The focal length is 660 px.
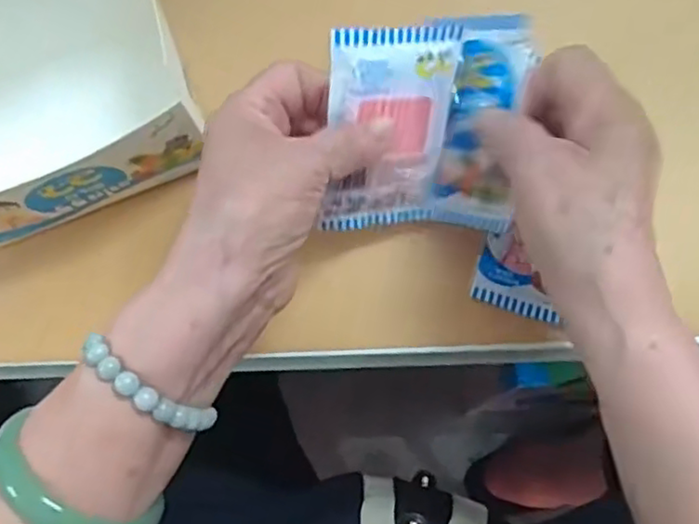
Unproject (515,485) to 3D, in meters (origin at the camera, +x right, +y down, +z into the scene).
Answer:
(0.221, 0.297, 0.873)

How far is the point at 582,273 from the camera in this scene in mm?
263

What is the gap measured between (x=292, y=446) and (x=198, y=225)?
33.1 centimetres

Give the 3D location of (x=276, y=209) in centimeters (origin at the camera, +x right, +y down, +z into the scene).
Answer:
(-2.9, -2.1, 26.5)

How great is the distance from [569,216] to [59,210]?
263 millimetres

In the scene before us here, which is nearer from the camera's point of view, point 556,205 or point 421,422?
point 556,205

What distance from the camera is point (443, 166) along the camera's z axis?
13.53 inches

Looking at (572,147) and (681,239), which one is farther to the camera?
(681,239)

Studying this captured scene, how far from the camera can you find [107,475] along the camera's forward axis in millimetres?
264

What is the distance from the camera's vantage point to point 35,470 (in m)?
0.26

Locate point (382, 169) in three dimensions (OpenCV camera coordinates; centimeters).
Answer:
(1.6, -4.6, 32.8)

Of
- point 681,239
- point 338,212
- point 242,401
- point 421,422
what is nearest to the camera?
point 338,212

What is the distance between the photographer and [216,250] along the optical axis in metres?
0.26

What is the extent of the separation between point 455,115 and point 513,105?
1.25 inches

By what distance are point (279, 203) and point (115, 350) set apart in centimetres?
8.7

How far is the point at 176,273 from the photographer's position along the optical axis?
26.1 cm

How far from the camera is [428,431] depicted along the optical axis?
94.2 cm

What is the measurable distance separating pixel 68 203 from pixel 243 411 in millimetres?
243

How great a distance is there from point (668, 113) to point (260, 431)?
14.91 inches

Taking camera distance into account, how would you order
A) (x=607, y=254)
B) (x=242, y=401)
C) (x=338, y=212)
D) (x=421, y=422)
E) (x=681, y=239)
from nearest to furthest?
(x=607, y=254) < (x=338, y=212) < (x=681, y=239) < (x=242, y=401) < (x=421, y=422)

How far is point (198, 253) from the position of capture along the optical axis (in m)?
0.26

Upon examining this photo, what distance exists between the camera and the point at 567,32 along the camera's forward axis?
450mm

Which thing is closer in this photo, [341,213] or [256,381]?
[341,213]
